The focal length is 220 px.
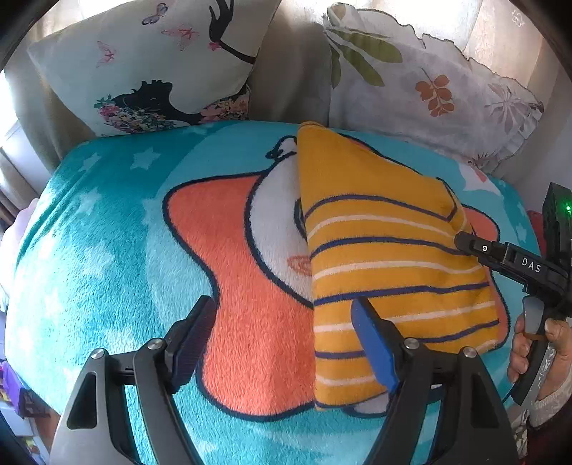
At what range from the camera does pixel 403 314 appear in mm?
139

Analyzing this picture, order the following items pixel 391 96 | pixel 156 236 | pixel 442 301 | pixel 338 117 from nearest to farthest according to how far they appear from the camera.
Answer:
1. pixel 442 301
2. pixel 156 236
3. pixel 391 96
4. pixel 338 117

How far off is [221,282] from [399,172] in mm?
226

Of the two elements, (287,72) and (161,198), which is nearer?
(161,198)

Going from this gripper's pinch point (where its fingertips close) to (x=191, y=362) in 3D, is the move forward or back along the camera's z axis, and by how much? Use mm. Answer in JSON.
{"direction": "back", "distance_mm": 54}

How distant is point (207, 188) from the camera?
10.18 inches

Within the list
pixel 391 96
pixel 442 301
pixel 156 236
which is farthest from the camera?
pixel 391 96

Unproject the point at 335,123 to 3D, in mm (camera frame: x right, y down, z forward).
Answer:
(93, -208, 348)

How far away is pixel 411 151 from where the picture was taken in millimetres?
323

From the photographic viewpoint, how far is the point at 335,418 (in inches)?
5.99

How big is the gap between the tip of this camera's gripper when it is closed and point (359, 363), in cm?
7.6

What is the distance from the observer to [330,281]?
0.16 m

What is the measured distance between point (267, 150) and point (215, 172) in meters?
0.08

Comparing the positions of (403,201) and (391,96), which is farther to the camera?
(391,96)

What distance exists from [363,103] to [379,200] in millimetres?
212

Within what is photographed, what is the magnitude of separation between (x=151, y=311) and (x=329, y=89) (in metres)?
0.40

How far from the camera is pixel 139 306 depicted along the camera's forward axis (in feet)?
0.62

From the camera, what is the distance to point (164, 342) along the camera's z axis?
0.07 m

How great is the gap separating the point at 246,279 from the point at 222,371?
0.09m

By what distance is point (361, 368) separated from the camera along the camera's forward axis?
0.13m

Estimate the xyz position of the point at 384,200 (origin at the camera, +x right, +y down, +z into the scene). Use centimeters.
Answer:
(9.1, -3.5, 18.3)

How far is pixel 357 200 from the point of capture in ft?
0.59

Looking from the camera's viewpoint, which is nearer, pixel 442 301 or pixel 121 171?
pixel 442 301

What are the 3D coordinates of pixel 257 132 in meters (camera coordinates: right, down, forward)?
(-0.041, -0.166, 0.312)

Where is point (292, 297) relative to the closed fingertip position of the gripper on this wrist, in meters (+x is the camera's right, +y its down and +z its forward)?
(0.009, 0.020, 0.073)

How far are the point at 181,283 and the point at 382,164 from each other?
0.25 metres

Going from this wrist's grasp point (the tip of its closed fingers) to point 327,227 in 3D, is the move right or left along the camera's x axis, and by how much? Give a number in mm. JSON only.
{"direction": "right", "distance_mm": 36}
